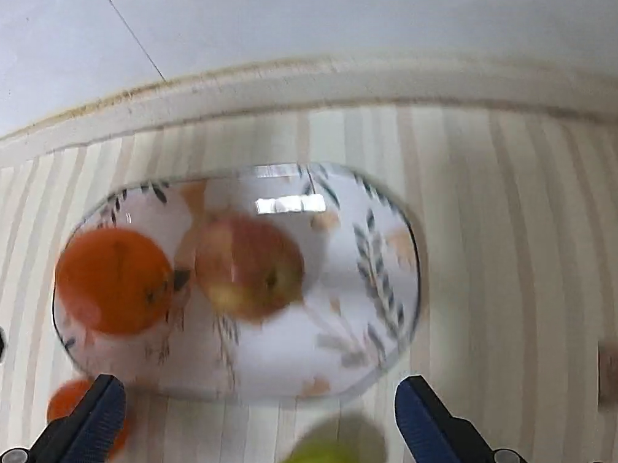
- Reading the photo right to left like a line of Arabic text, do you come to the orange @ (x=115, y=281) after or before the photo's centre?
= after
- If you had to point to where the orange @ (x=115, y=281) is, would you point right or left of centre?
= left
